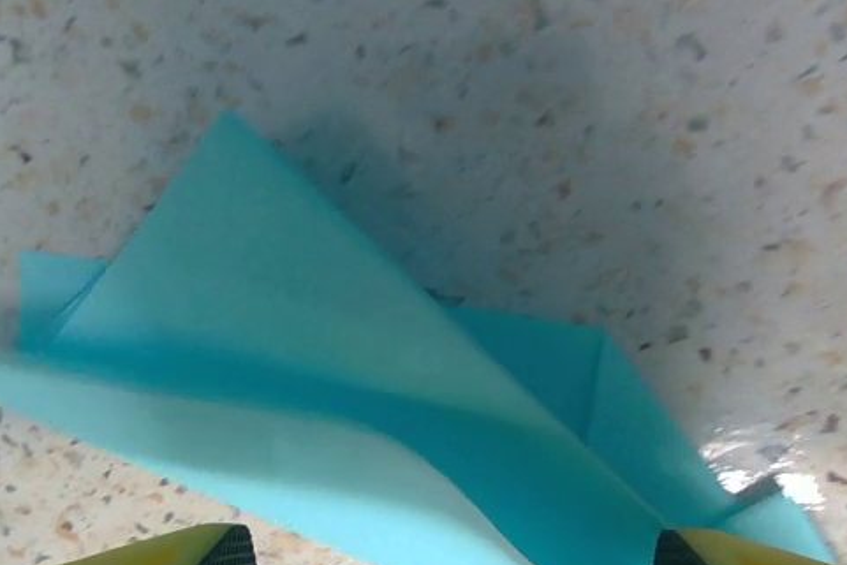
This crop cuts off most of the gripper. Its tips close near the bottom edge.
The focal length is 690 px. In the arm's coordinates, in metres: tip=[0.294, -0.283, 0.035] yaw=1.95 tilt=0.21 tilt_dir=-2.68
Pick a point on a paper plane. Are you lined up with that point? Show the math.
Paper plane: pixel (409, 414)
Spot straight below the gripper: (456, 479)
Error right in the picture ≈ -0.008 m
Error up in the picture ≈ 0.012 m
Picture right, in the arm's axes = (cos(yaw), sin(yaw)) = (cos(1.95), sin(1.95)) = (-0.370, 0.929)
Picture up, in the arm's axes = (-sin(yaw), cos(yaw)) = (-0.929, -0.370)
Move = error right · picture right + error up · picture up = -0.008 · (-0.370, 0.929) + 0.012 · (-0.929, -0.370) = (-0.008, -0.012) m
Target = tip + move = (0.294, -0.283) + (-0.008, -0.012) = (0.286, -0.295) m
Length of the move = √((-0.008)² + (-0.012)²) = 0.014 m
Lined up (within 0.02 m)? 0.014 < 0.02, so yes
